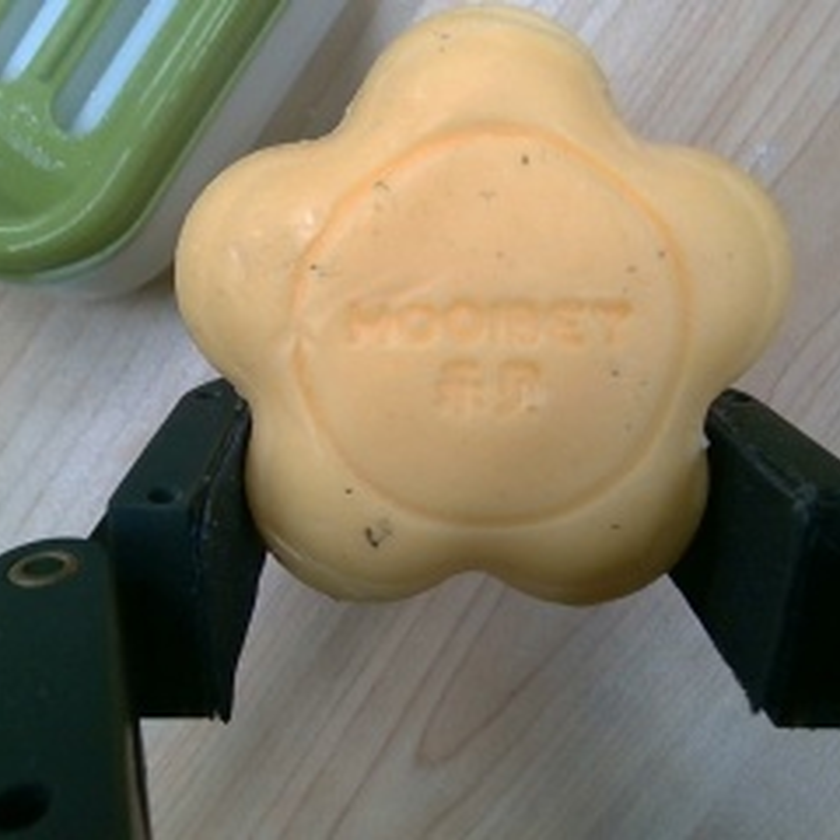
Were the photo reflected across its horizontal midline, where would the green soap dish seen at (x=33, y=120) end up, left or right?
Left.
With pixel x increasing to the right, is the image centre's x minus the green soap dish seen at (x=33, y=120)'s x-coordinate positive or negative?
Positive.
